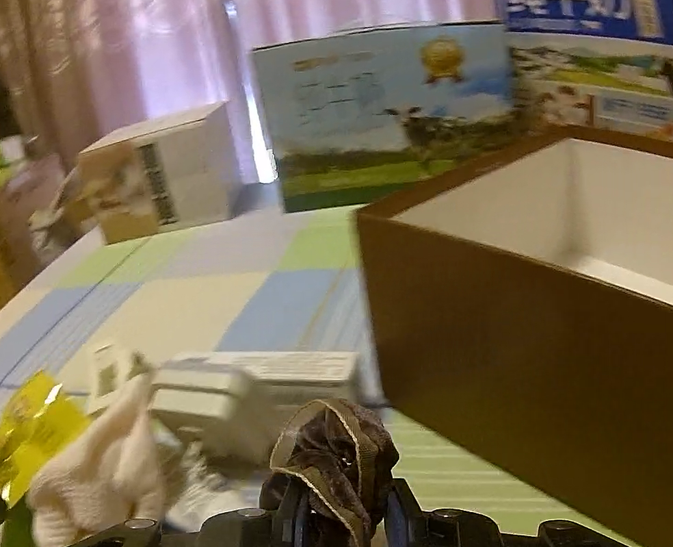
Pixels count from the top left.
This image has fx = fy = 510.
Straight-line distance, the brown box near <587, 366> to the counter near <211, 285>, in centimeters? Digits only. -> 37.2
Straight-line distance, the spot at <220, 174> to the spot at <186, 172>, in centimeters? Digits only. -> 4.3
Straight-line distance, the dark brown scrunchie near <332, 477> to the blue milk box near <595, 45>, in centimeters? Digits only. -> 54.0
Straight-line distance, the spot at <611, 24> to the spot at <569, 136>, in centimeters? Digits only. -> 20.2
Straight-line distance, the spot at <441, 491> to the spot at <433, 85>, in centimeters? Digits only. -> 42.9
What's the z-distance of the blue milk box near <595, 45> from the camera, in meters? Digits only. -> 0.467
